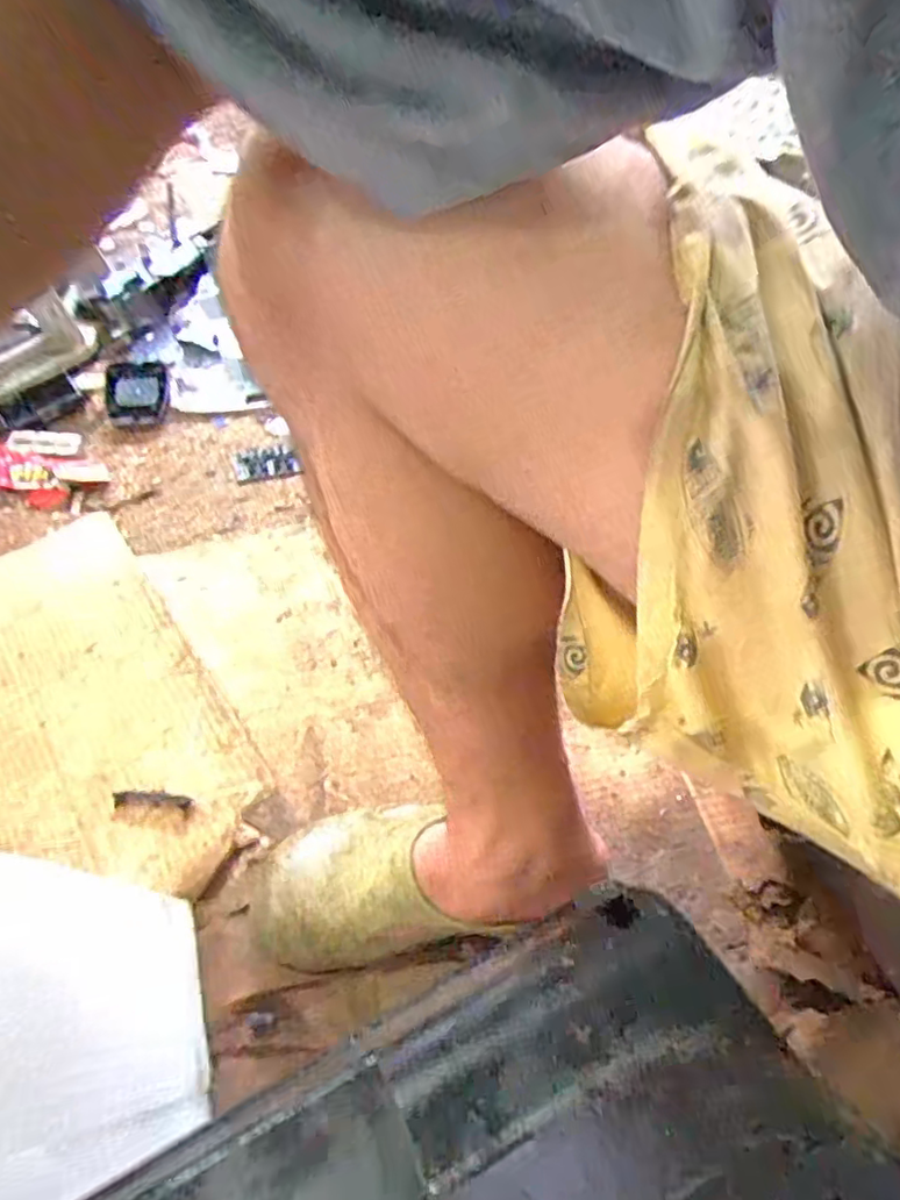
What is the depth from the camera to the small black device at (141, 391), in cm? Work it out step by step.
Edges: (134, 362), (134, 428)
True size across the view ≈ 9.1 cm
Size in pixels = 428 − 362 = 66 px
Focal length ≈ 690 px
Distance = focal length × true size ÷ size in pixels = 690 × 9.1 ÷ 66 = 95.1 cm
